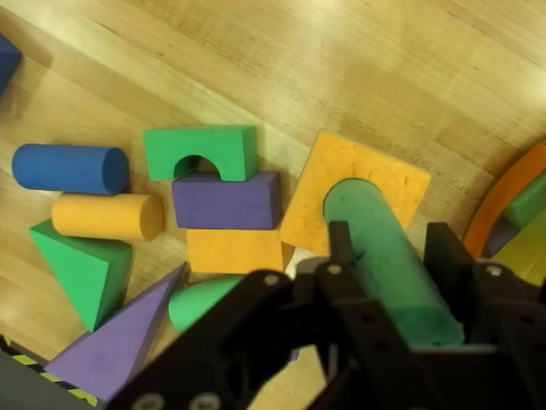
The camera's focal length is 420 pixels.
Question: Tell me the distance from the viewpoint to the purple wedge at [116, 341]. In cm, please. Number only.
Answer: 35.6

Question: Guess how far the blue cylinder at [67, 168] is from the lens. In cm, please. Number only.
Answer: 31.9

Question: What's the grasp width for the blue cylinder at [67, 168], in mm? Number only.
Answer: 37

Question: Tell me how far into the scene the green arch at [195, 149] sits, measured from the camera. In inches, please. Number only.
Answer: 11.8

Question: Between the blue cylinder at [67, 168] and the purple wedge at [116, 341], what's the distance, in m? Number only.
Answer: 0.151

